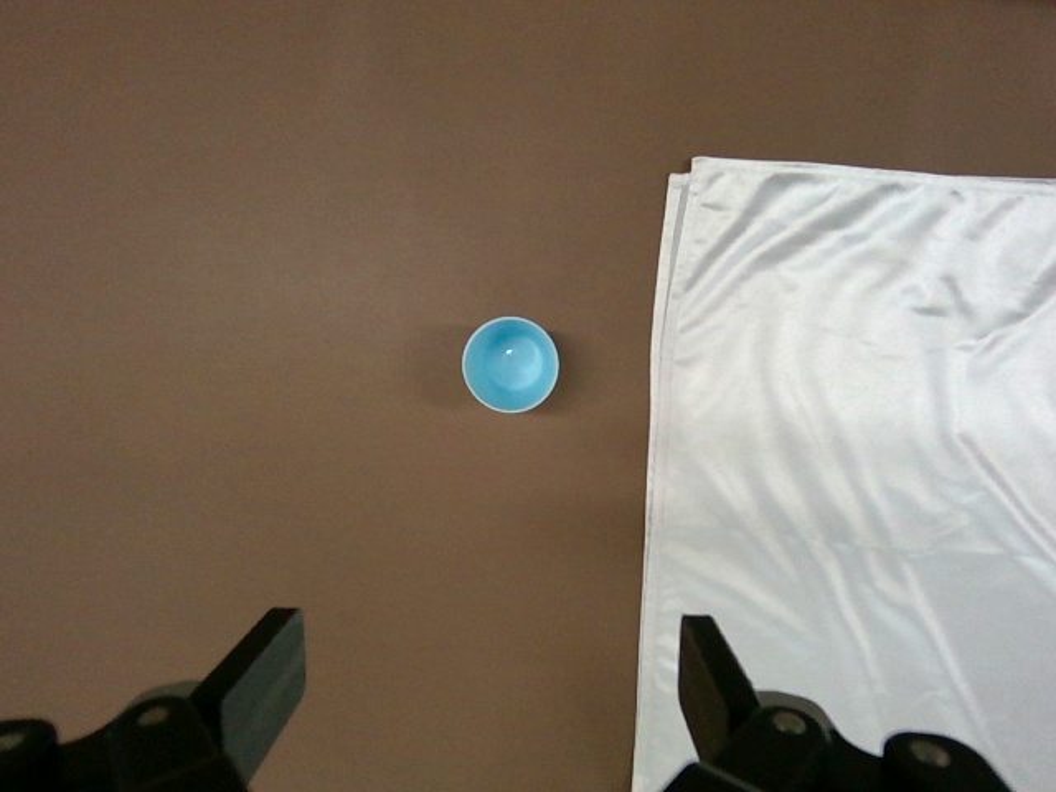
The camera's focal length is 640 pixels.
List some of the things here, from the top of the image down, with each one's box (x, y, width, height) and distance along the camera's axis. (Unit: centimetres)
white cloth: [634, 158, 422, 634]; 59.5 cm
blue bowl: [462, 317, 97, 95]; 59.1 cm

